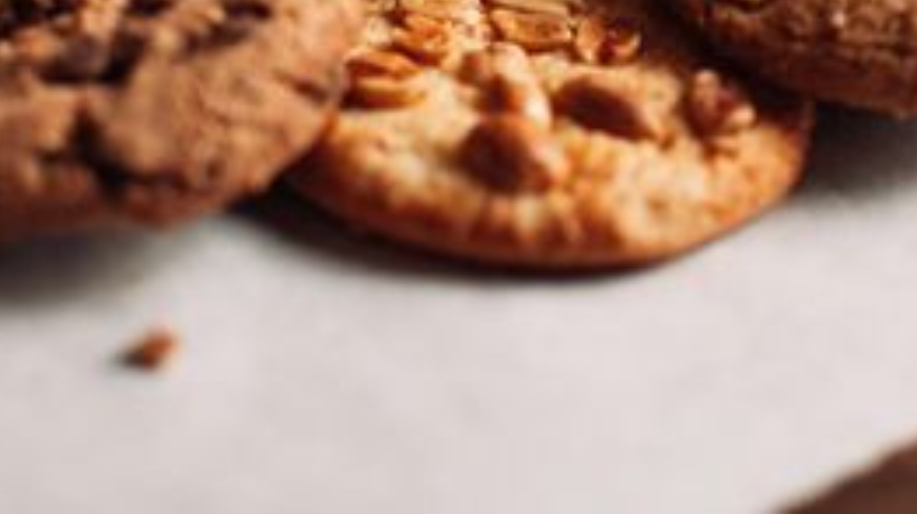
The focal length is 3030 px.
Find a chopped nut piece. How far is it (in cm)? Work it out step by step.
Position in the image: (610, 106)
Opposite edges: (561, 89), (663, 127)
Span in the image = √((663 − 561)² + (127 − 89)²) = 109 px
Actual span ≈ 1.3 cm
Depth = focal length × actual span / span in the image = 3030 × 1.3 / 109 = 36.1 cm
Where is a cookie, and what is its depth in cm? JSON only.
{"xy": [82, 61], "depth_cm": 36.4}
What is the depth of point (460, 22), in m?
0.391
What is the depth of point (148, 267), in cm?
36.4
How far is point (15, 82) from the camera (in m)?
0.364
